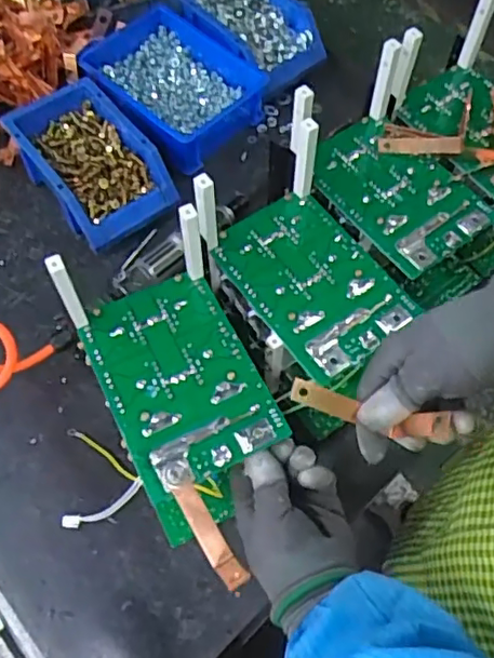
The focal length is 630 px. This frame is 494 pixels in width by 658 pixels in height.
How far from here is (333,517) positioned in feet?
1.54

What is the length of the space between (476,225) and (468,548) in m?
0.27

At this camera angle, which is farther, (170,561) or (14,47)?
(14,47)

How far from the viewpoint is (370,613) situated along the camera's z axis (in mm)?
392

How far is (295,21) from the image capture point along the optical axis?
77.0 centimetres

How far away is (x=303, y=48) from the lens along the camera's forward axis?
0.78m

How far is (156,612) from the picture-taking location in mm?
529

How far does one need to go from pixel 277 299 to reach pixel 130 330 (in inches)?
4.76

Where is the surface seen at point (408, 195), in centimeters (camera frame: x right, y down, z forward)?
(14.6, -12.2, 56.4)

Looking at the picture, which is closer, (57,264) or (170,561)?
(57,264)

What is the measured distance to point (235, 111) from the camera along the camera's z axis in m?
0.76

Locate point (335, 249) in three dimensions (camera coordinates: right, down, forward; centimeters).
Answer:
(7.7, -6.9, 53.9)

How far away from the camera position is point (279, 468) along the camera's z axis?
460 millimetres

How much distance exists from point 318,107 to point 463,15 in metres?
1.39

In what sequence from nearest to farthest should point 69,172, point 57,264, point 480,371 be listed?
1. point 480,371
2. point 57,264
3. point 69,172

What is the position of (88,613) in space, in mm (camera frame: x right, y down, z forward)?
(-131, 234, 530)

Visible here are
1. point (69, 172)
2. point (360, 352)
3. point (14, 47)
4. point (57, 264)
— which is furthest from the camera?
point (14, 47)

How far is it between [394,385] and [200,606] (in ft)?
0.89

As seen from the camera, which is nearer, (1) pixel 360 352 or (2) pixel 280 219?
(1) pixel 360 352

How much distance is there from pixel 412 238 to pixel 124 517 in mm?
352

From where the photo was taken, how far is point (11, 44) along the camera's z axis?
0.74 meters

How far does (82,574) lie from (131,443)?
157 millimetres

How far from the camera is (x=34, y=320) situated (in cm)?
65.7
